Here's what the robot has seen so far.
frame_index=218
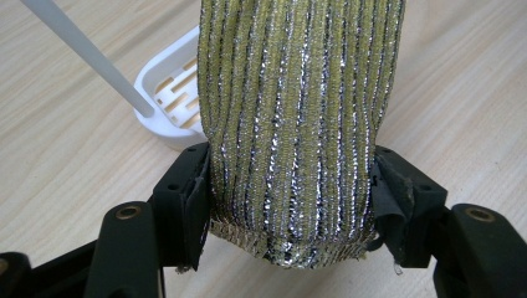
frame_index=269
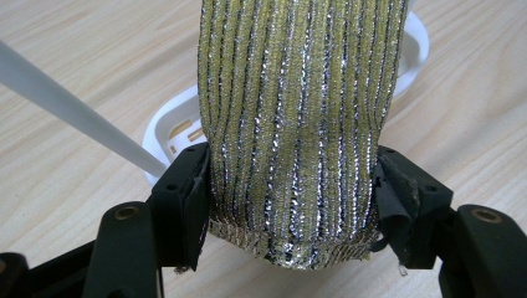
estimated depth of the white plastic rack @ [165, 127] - 14.7 cm
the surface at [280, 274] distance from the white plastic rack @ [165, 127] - 9.8 cm
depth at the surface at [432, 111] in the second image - 15.7 cm
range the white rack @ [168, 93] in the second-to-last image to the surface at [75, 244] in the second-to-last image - 10.8 cm
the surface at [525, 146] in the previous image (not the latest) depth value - 14.9 cm
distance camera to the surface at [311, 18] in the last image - 7.1 cm
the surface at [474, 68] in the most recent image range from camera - 16.5 cm
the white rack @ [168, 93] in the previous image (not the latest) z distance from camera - 17.7 cm
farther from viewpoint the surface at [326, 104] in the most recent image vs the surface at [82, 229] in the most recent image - the surface at [82, 229] in the most recent image
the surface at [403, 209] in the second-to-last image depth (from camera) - 7.3 cm
